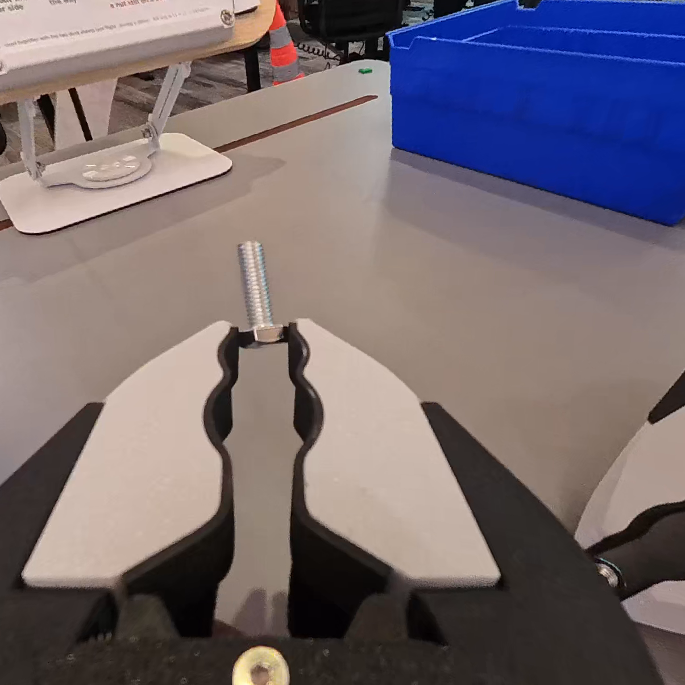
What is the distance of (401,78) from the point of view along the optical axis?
460 mm

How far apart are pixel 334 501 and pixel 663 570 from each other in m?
0.18

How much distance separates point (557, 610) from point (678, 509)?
0.450 ft

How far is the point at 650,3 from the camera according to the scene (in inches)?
19.42

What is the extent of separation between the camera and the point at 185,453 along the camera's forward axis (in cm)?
7.8

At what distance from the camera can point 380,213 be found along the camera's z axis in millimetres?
406

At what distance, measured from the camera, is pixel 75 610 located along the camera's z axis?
2.06 inches

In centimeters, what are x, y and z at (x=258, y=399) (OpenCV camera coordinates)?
(-4.9, 3.2, 24.4)

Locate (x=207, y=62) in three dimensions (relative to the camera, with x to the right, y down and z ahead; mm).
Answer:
(-1283, -2539, 4113)

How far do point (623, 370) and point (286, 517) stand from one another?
195 mm

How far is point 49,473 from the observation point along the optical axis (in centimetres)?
7.0

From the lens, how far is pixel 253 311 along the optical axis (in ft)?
0.42

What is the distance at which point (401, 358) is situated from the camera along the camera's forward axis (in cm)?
27.2

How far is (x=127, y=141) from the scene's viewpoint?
1.815ft

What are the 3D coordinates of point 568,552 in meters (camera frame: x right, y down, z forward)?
(0.031, 0.031, 0.072)
